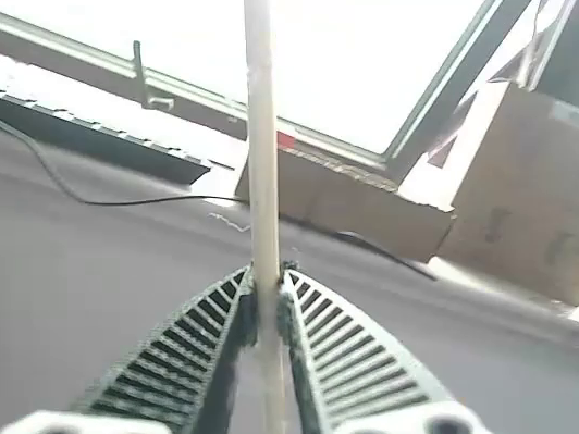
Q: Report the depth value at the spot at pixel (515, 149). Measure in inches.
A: It's about 19.9in away.
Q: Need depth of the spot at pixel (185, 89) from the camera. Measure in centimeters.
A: 74.0cm or so.
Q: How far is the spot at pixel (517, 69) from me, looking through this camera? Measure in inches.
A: Somewhere near 26.3in.
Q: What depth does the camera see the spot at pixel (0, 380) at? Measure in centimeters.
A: Approximately 42.0cm.
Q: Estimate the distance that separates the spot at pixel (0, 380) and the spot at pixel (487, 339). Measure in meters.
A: Around 0.456m, point to point.
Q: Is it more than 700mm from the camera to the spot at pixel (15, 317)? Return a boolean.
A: False
